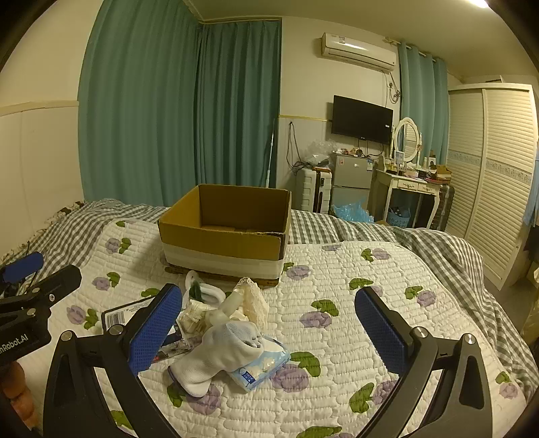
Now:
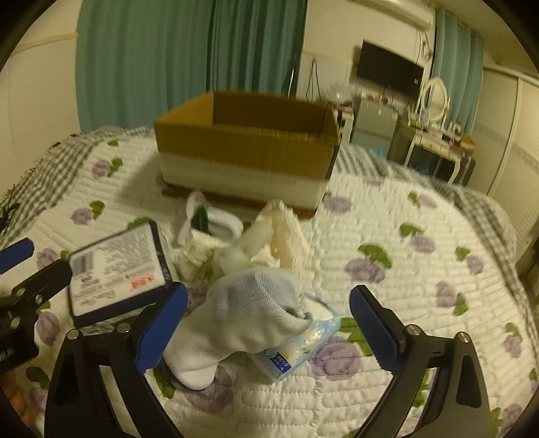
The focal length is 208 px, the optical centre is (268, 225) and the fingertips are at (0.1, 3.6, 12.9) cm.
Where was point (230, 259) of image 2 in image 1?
[216, 317]
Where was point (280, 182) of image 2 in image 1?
[248, 264]
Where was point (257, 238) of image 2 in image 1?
[232, 303]
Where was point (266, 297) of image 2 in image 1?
[231, 335]
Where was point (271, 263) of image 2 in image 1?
[241, 318]
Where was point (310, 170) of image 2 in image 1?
[268, 255]
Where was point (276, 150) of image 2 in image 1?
[243, 242]
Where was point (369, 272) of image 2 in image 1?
[319, 320]
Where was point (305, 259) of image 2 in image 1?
[266, 315]
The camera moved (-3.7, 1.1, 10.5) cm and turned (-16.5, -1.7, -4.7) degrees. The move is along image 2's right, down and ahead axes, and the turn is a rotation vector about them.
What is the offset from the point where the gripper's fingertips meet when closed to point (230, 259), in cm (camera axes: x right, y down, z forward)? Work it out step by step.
Match in image 1: (216, 317)
Lens distortion: too large to triangulate
Estimated depth ~ 17.0 cm
Right of the camera = (x - centre x) * depth / focal length = (230 - 268) * 17.0 / 208 = -3.1 cm
Down from the camera = (y - centre y) * depth / focal length = (259 - 225) * 17.0 / 208 = 2.8 cm
From the fingertips = (right, down, depth) - fingertips = (-3.1, 2.8, 17.0) - (0.1, 3.6, 12.9) = (-3.2, -0.8, 4.1) cm
Between the fingers? no
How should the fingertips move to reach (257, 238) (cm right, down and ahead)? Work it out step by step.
Match in image 1: (232, 303)
Lens distortion: too large to triangulate
Estimated depth ~ 18.6 cm
Right of the camera = (x - centre x) * depth / focal length = (257 - 268) * 18.6 / 208 = -1.0 cm
Down from the camera = (y - centre y) * depth / focal length = (238 - 225) * 18.6 / 208 = 1.2 cm
From the fingertips = (right, down, depth) - fingertips = (-1.0, 1.2, 18.6) - (0.1, 3.6, 12.9) = (-1.1, -2.4, 5.7) cm
Between the fingers? no
